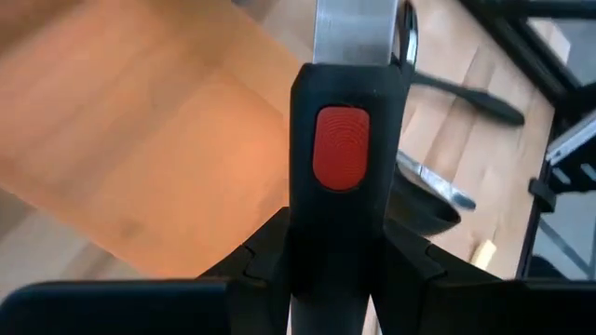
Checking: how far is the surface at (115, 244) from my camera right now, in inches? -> ~8.7 inches
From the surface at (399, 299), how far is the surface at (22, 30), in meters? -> ~0.301 meters
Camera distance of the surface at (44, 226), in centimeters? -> ~20.7 centimeters
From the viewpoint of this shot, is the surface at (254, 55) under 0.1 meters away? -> no
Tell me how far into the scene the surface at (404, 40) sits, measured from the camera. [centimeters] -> ~36.2 centimeters
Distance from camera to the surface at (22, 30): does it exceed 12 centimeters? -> yes
